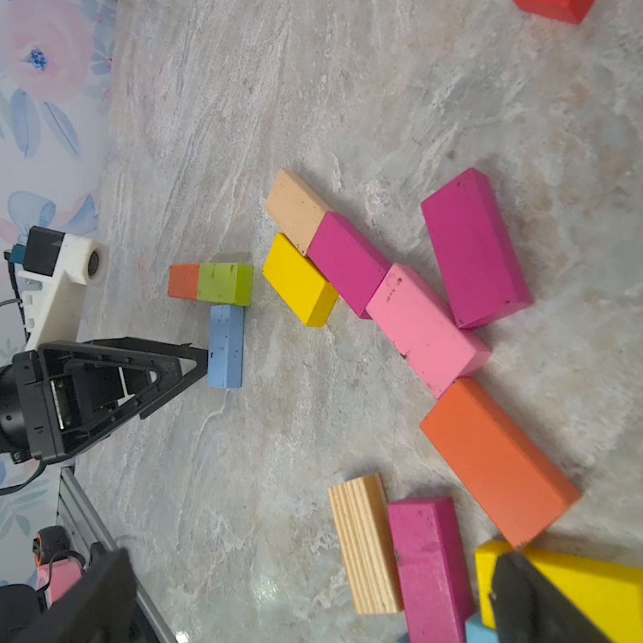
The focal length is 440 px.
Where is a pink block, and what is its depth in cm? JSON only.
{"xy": [488, 291], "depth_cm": 18.3}
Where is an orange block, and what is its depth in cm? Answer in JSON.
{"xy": [514, 480], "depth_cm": 17.1}
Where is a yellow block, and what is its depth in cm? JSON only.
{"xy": [609, 592], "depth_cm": 14.6}
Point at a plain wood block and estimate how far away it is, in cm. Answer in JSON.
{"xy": [358, 499], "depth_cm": 23.1}
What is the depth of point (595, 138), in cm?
17.3
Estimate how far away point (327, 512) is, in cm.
26.8
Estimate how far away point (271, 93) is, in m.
0.34
